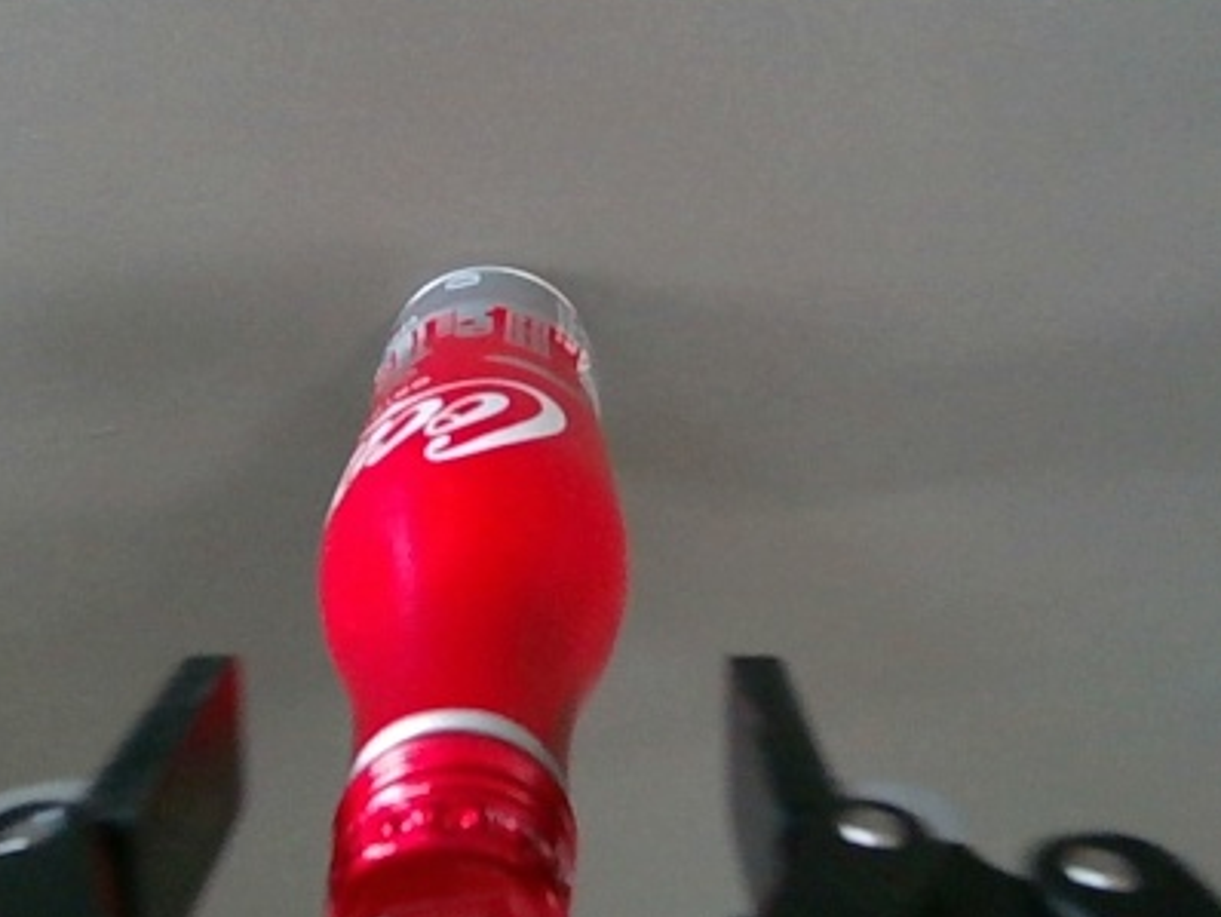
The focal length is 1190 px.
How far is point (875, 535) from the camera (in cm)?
31.1
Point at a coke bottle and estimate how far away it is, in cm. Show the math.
Position in the image: (470, 578)
Edges: (329, 647), (612, 647)
Apparent span = 612 − 329 = 283 px
Real span ≈ 3.8 cm
Depth = focal length × real span ÷ apparent span = 1190 × 3.8 ÷ 283 = 16.0 cm
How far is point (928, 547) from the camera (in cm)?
31.2
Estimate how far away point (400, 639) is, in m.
0.146
